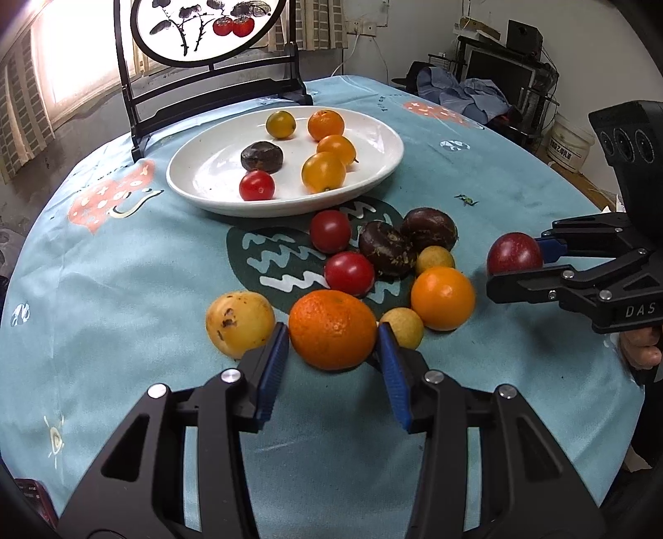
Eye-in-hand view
Which is further into the scene, the point at (308, 63) or the point at (342, 293)?
The point at (308, 63)
Compute the depth of the point at (257, 296) in camera coordinates.
5.1 inches
How far into the scene is the point at (497, 330), counting from the camera?
5.5 inches
Taking depth into account, what's the distance between the point at (347, 449) and the point at (257, 296)?
3.6 inches
depth from camera for the point at (347, 449)
3.9 inches
Is the point at (336, 419) nearer the camera than the point at (448, 240) is?
Yes
